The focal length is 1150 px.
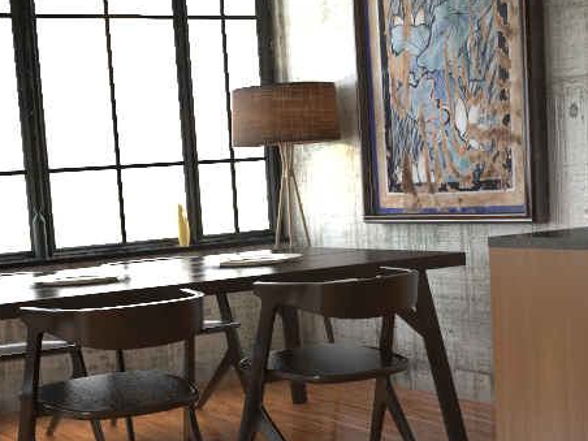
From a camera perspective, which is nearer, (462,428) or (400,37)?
(462,428)

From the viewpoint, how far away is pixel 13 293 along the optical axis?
5198mm

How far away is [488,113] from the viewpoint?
6.75 m

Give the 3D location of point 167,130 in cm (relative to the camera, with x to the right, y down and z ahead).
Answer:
(-91, -64, 834)

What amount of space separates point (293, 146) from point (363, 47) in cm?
83

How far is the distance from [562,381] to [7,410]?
559 cm

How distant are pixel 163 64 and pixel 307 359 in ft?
11.8

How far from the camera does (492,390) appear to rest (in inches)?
274

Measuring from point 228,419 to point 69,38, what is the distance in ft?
9.46

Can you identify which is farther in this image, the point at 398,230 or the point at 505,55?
the point at 398,230

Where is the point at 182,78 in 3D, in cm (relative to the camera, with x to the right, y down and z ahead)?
(-80, -101, 838)

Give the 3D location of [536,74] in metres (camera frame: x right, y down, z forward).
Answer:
(1.30, -0.78, 6.37)

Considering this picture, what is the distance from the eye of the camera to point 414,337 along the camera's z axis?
24.9 feet

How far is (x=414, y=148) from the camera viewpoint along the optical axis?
7358mm

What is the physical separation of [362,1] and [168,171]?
1815 millimetres

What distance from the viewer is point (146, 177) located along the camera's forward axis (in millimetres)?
8247

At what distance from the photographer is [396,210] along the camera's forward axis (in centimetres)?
756

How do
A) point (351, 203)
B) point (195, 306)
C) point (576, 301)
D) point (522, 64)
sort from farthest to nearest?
point (351, 203)
point (522, 64)
point (195, 306)
point (576, 301)

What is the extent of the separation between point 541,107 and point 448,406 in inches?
67.5

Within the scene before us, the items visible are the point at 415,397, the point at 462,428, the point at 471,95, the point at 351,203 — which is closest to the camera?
the point at 462,428

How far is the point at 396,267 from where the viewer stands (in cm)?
577

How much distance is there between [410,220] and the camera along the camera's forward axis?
24.1ft
